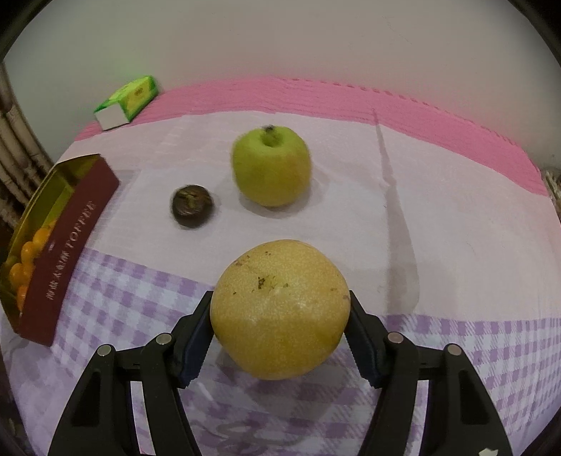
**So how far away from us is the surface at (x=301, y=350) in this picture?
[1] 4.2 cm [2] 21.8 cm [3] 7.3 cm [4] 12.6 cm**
3

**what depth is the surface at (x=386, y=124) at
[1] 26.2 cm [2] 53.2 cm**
1

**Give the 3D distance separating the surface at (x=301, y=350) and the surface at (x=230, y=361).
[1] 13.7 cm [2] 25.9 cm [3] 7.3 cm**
3

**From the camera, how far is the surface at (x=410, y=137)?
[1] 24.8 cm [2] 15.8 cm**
1

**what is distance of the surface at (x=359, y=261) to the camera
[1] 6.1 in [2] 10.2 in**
1

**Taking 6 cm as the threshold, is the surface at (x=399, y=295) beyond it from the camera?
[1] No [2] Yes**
2

